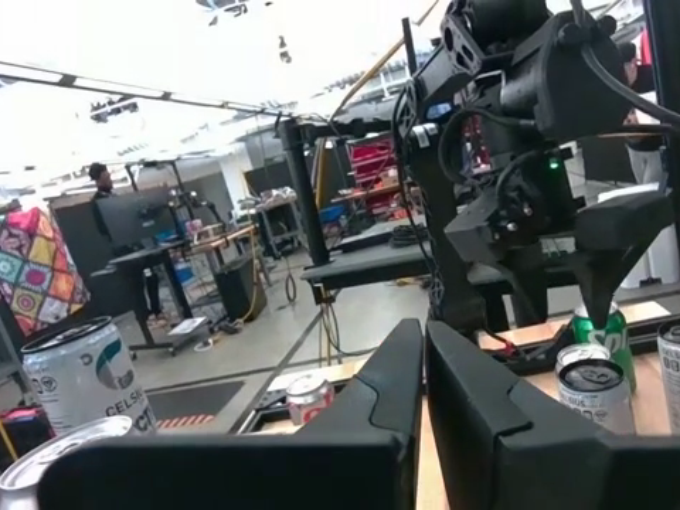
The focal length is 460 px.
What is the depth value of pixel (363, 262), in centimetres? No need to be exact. 117 centimetres from the camera.
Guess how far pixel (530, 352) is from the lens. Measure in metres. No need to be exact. I'd estimate 0.73 metres.
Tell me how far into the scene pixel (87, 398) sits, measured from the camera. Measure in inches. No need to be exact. 12 inches or so.
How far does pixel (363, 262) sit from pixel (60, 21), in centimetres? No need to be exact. Roughly 355 centimetres.
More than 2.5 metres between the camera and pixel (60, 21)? Yes.
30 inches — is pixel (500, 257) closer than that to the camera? Yes.
